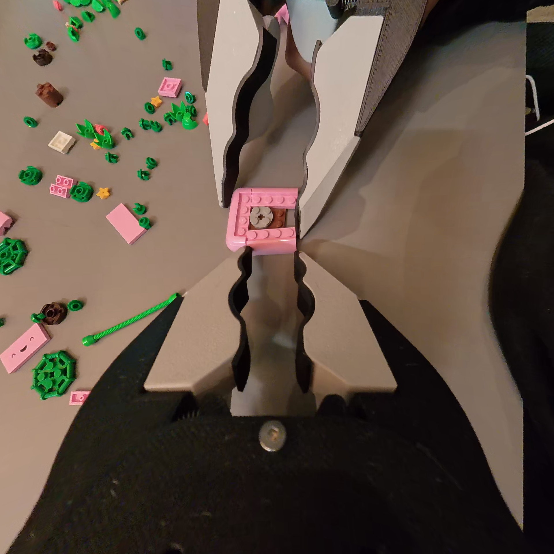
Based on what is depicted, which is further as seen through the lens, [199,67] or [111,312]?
[199,67]

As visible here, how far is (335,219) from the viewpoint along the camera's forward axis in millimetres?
159

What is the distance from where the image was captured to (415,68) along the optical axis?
18.0 centimetres

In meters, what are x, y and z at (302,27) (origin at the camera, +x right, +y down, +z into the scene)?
(0.013, -0.128, 0.119)

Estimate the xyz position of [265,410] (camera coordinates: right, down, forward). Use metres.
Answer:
(-0.007, 0.078, 0.136)

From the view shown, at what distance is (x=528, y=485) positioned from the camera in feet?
0.389

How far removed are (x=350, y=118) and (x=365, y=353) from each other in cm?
10.5

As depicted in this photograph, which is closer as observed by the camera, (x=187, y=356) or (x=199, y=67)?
(x=187, y=356)

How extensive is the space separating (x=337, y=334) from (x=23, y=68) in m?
0.385

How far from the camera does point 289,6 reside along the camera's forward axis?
0.116m

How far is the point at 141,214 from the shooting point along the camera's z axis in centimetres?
17.6

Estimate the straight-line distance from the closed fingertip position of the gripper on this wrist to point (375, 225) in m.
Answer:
0.069

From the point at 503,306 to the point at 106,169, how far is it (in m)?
0.292

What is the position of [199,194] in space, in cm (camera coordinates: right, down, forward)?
(-5.8, -6.2, 17.5)

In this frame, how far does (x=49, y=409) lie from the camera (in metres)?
0.149

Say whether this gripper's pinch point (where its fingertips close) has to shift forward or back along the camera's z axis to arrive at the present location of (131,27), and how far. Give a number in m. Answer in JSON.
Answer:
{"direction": "forward", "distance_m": 0.075}

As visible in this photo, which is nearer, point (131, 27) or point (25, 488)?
point (25, 488)

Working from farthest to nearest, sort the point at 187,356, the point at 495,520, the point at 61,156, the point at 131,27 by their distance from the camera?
the point at 131,27 → the point at 61,156 → the point at 187,356 → the point at 495,520

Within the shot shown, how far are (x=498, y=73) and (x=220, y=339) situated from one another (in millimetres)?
266

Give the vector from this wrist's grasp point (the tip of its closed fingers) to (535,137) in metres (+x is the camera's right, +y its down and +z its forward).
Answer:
(0.178, -0.082, 0.007)

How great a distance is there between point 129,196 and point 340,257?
0.167 metres

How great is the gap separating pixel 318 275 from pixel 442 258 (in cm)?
9.1

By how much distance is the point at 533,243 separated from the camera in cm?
13.0

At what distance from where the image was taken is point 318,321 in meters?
0.085

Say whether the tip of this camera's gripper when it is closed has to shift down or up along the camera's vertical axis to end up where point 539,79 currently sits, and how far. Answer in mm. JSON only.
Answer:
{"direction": "up", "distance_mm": 169}

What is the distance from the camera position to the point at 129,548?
0.120 ft

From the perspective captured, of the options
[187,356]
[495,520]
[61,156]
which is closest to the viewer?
[495,520]
